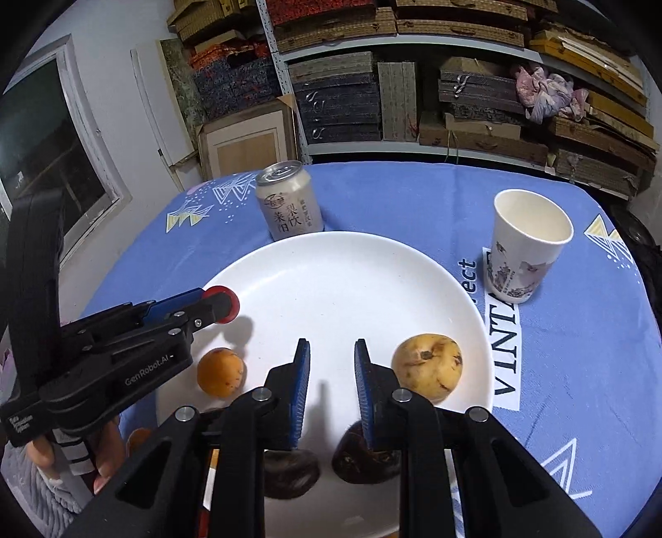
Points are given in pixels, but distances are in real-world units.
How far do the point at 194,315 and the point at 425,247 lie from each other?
8.89 inches

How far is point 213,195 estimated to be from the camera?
460 millimetres

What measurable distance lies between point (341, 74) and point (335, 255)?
1078 millimetres

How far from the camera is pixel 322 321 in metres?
0.215

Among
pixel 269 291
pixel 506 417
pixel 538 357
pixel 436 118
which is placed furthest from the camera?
pixel 436 118

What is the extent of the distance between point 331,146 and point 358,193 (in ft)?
3.186

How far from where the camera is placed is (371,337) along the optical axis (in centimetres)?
19.6

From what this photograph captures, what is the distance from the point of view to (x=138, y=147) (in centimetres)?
89.9

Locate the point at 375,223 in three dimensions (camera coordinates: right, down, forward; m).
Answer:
(0.052, -0.071, 0.296)

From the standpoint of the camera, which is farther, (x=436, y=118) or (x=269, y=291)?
(x=436, y=118)

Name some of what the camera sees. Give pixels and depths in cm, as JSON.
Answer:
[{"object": "orange loquat", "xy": [220, 371], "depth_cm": 16.8}, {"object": "plate", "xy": [352, 290], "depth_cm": 22.7}, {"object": "yellow-brown fruit", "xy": [428, 366], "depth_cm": 13.4}, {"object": "printed paper cup", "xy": [528, 248], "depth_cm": 14.2}, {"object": "tomato", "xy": [234, 305], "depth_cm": 18.2}, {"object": "white label", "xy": [505, 352], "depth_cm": 16.6}]

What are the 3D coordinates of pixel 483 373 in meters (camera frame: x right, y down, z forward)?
(0.095, 0.057, 0.133)

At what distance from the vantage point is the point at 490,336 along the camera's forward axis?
179 millimetres

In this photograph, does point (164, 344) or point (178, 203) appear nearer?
point (164, 344)

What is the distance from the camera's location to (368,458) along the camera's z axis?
0.116 meters

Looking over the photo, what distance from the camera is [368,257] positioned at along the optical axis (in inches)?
9.05

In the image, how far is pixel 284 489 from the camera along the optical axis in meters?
0.112

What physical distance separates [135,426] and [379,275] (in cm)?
29.4
